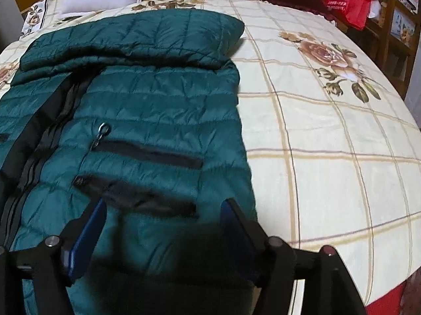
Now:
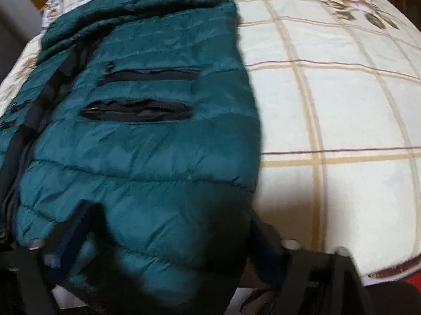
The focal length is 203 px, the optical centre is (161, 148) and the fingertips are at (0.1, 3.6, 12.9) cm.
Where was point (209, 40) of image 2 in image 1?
[216, 124]
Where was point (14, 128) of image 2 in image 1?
out of view
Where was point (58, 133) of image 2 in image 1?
[52, 205]
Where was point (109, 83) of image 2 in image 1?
[105, 152]
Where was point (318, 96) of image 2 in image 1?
[304, 190]
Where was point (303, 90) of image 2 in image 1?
[292, 183]
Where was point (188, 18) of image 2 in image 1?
[190, 82]
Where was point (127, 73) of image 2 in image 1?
[125, 146]
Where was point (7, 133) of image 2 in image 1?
out of view
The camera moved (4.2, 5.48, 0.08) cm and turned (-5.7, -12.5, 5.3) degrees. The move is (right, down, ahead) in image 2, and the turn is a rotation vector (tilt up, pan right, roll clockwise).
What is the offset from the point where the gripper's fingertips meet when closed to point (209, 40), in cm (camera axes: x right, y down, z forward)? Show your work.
Same point in image 1: (216, 124)
Lens distortion: too large to triangulate
Depth by eye ≈ 16.9 cm
Right of the camera ≈ 4.6 cm
Down from the camera ≈ -10.3 cm
Offset = (right, down, depth) − fingertips = (4.6, -10.3, 16.9) − (0.1, 3.6, 12.9) = (4.5, -13.9, 4.0) cm
Is that point where the fingertips would close? no
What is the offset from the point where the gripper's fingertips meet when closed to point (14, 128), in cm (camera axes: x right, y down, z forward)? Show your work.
Same point in image 1: out of view, so can't triangulate
Depth by eye ≈ 23.4 cm
Right of the camera ≈ -21.3 cm
Down from the camera ≈ -2.8 cm
Offset = (right, down, depth) − fingertips = (-21.3, -2.8, 23.4) − (0.1, 3.6, 12.9) = (-21.4, -6.4, 10.5) cm
Is that point where the fingertips would close? no
